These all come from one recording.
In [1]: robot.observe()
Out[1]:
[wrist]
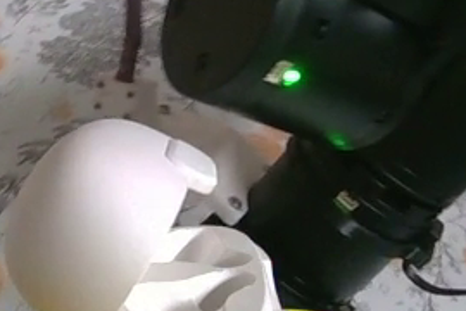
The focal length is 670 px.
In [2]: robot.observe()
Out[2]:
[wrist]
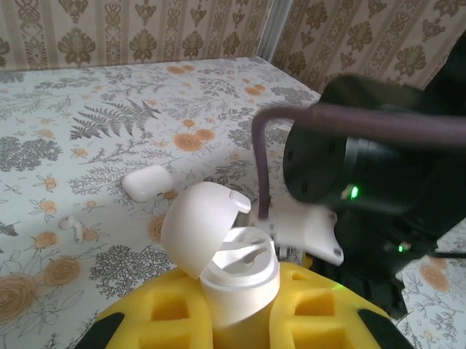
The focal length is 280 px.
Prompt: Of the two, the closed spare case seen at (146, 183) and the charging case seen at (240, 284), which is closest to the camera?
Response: the charging case

